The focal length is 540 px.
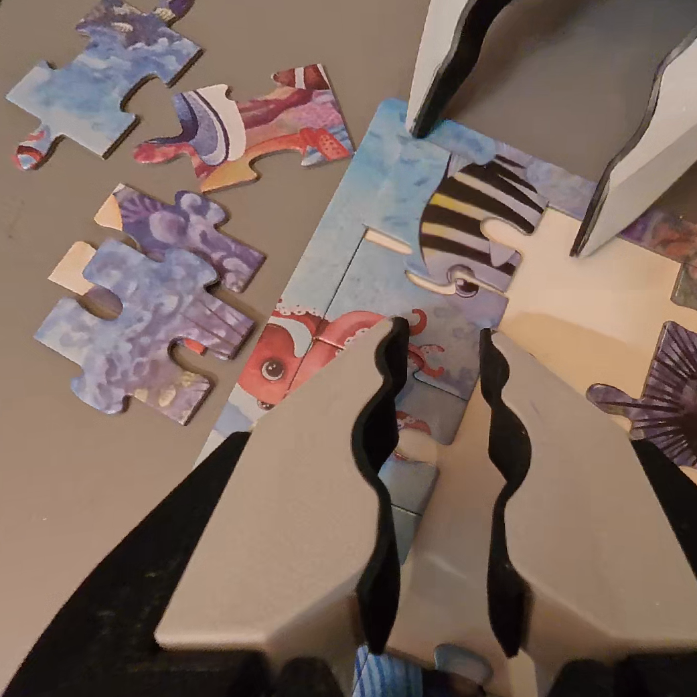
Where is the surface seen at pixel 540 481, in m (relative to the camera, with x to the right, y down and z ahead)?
(0.031, 0.022, 0.080)

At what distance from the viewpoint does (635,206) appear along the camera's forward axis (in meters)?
0.14

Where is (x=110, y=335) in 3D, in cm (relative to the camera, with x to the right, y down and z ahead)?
(-6.1, -0.2, 16.2)

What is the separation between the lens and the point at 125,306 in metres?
0.16

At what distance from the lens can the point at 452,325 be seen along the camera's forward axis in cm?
15.5

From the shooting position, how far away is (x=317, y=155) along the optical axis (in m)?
0.17

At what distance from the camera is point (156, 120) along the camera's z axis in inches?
7.21

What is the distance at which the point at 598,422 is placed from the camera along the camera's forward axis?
91mm

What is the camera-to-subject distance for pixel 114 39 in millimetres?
192

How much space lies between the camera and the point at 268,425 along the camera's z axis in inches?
4.01

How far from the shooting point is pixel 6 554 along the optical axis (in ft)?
0.49

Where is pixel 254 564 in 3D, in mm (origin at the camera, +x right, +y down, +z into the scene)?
(-11, 30, 74)
